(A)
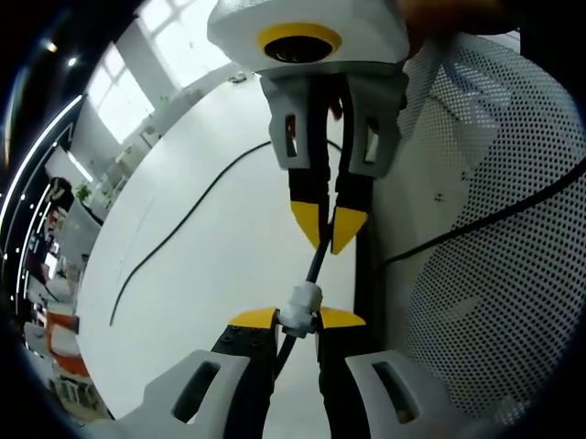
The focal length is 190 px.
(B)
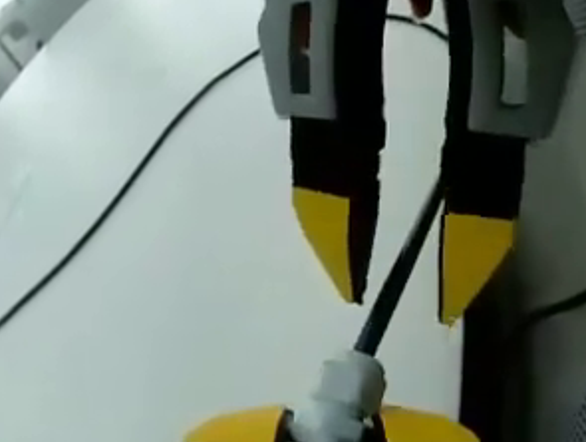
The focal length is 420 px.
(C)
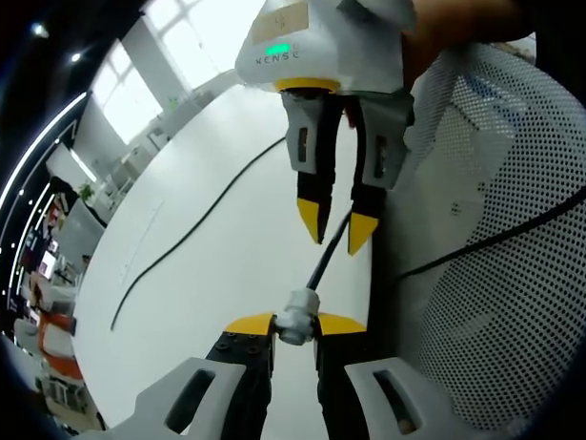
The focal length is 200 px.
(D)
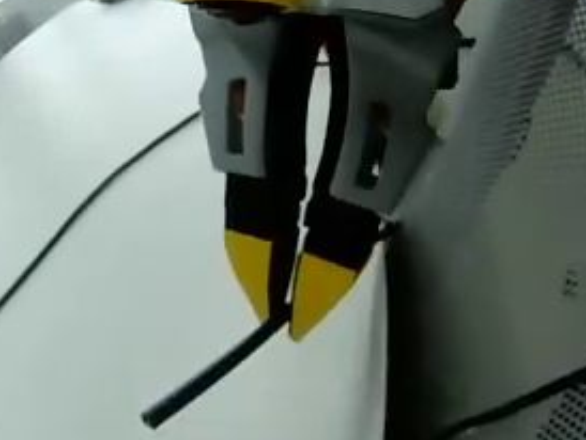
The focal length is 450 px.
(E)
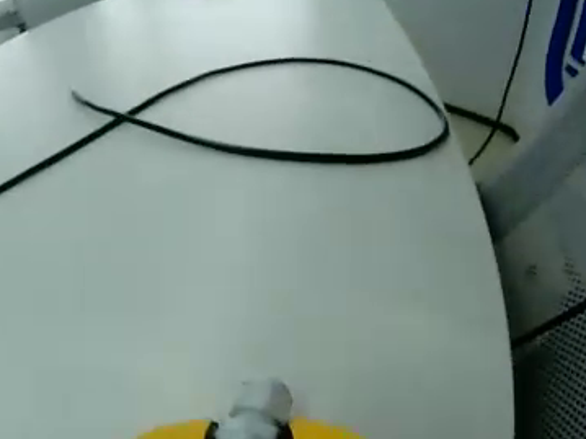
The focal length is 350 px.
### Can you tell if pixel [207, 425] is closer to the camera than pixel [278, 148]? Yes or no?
Yes

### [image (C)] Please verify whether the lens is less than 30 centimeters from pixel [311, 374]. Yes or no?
Yes

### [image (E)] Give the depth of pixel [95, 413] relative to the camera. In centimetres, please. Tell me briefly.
The z-distance from the camera to pixel [95, 413] is 10.6 centimeters.

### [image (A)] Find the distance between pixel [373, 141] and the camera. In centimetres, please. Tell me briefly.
Pixel [373, 141] is at a depth of 9.5 centimeters.

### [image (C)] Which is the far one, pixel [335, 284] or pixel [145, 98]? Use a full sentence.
Of pixel [335, 284] and pixel [145, 98], the one farther from the camera is pixel [145, 98].

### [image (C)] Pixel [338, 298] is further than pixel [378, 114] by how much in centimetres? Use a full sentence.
Along the depth axis, pixel [338, 298] lies beyond pixel [378, 114] by 11.2 centimeters.

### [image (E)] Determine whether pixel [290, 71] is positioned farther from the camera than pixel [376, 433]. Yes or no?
Yes

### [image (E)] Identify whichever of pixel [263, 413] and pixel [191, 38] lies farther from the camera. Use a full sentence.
Out of pixel [263, 413] and pixel [191, 38], the one further from the camera is pixel [191, 38].

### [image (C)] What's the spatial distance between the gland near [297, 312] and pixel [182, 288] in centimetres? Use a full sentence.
distance from the gland near [297, 312] to pixel [182, 288] is roughly 28.0 centimeters

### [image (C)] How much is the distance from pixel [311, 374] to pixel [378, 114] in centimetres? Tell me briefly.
Between pixel [311, 374] and pixel [378, 114], the distance is 23.3 centimeters.

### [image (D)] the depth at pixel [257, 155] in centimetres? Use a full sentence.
From where the picture was taken, pixel [257, 155] is about 15.6 centimeters away.

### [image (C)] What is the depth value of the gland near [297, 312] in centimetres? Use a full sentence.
From the lens, the gland near [297, 312] is about 10.3 centimeters away.

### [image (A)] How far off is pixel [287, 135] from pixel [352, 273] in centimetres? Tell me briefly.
From pixel [352, 273] to pixel [287, 135] it is 16.0 centimeters.

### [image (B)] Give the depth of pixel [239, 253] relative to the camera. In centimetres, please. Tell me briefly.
Looking through the camera, pixel [239, 253] is about 29.1 centimeters away.

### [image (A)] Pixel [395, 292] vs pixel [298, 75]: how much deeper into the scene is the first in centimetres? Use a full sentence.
Relative to the camera, pixel [395, 292] is deeper than pixel [298, 75] by 8.9 centimeters.

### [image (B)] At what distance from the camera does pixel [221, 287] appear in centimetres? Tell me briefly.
The scene depth at pixel [221, 287] is 28.0 centimeters.

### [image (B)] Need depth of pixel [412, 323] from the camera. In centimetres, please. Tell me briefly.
From the lens, pixel [412, 323] is about 21.6 centimeters away.

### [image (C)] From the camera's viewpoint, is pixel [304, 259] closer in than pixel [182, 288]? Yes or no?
Yes

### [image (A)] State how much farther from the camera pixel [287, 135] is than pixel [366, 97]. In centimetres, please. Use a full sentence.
Seen from the camera, pixel [287, 135] lies further off than pixel [366, 97] by about 3.6 centimeters.

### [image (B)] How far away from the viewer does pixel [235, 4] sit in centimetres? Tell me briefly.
The range from the camera to pixel [235, 4] is 56.7 centimeters.

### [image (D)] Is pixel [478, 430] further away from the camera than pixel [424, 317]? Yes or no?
No

